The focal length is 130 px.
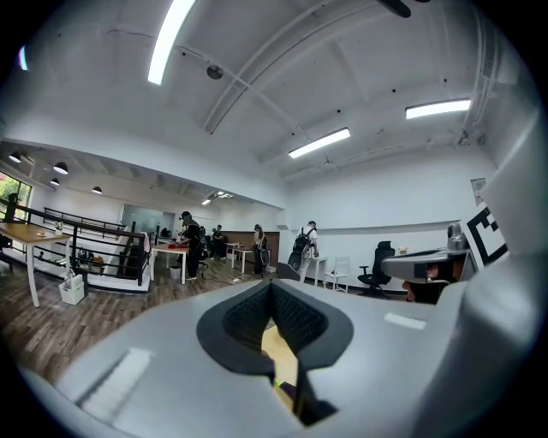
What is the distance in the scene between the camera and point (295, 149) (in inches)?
92.85

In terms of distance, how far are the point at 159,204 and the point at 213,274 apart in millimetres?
3922

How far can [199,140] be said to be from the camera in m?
2.38

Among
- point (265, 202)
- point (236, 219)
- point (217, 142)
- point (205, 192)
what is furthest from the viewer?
point (236, 219)

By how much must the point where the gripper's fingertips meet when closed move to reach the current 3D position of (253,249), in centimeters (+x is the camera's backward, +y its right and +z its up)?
(-404.8, -58.1, -101.6)

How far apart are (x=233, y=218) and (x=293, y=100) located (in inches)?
209.70

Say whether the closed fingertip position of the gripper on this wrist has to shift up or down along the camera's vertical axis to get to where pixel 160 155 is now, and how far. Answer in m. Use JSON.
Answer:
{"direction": "up", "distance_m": 1.210}

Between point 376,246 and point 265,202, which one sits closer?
point 376,246

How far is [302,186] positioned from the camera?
4059 millimetres

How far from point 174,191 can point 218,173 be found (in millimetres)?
3788

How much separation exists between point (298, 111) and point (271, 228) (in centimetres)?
383.0

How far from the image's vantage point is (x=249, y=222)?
588.6cm

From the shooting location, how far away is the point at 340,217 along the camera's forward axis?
3110mm

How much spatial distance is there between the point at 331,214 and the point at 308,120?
2351 mm

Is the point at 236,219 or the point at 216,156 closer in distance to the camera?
the point at 216,156

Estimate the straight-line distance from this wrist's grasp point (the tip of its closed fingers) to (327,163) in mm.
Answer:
3320

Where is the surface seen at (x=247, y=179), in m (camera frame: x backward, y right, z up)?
(-3.299, -0.616, 0.999)

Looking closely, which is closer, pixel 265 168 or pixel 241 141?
pixel 241 141

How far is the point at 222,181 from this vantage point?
276.6cm

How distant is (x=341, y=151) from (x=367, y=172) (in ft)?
2.82

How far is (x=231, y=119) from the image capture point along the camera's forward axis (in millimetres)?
2189

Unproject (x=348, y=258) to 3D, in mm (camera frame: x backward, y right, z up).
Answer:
(-2460, 1666, -900)

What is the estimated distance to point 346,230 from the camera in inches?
118.61

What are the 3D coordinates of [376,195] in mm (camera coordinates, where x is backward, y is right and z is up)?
(-2552, 2490, 512)

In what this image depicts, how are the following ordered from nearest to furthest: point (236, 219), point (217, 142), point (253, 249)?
1. point (217, 142)
2. point (253, 249)
3. point (236, 219)

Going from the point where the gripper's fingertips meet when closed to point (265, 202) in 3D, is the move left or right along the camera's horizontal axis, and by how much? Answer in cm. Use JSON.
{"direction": "left", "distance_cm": 18.7}

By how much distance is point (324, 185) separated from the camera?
11.639 ft
